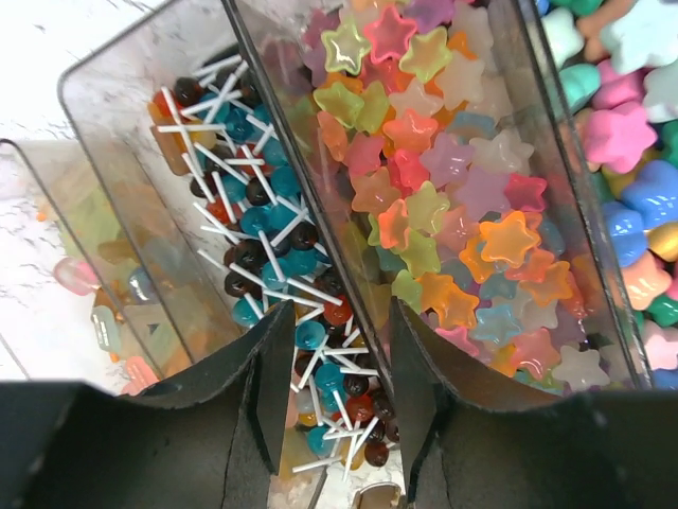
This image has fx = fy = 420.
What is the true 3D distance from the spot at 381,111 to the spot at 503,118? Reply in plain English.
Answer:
The distance separating the spot at 381,111 and the spot at 503,118 is roughly 4.8 centimetres.
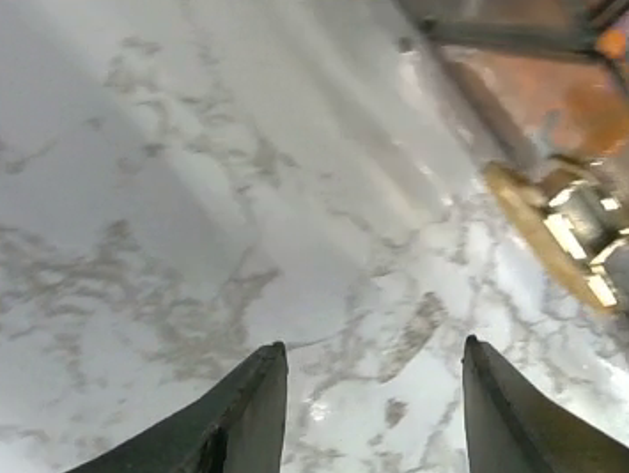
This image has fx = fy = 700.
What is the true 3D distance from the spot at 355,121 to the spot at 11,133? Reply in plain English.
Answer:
The distance separating the spot at 355,121 and the spot at 11,133 is roughly 7.0 centimetres.
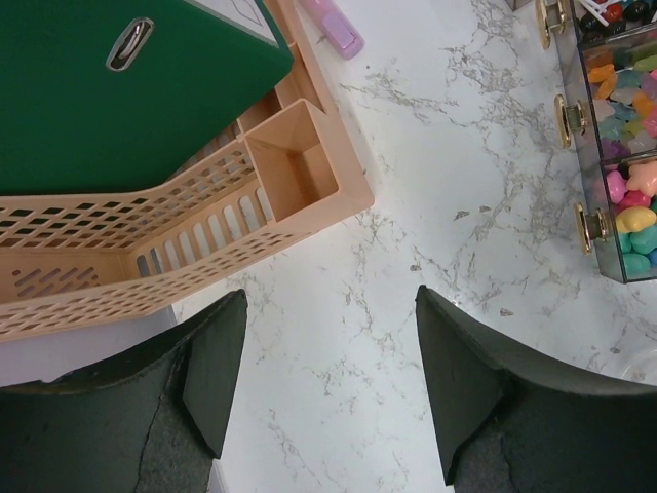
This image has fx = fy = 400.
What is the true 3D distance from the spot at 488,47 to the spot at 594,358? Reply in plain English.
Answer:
The distance separating the spot at 488,47 and the spot at 594,358 is roughly 27.4 centimetres.
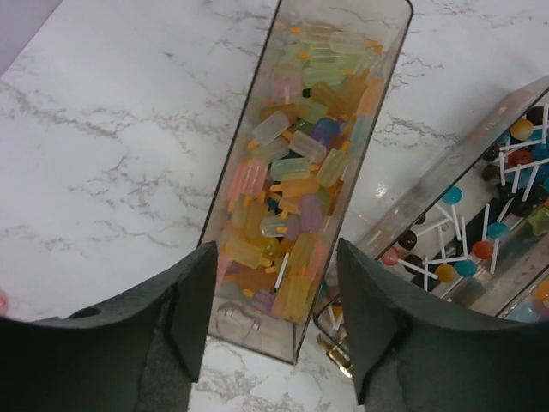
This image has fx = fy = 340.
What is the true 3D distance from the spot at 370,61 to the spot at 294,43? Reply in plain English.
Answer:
The distance separating the spot at 370,61 and the spot at 294,43 is roughly 5.9 centimetres.
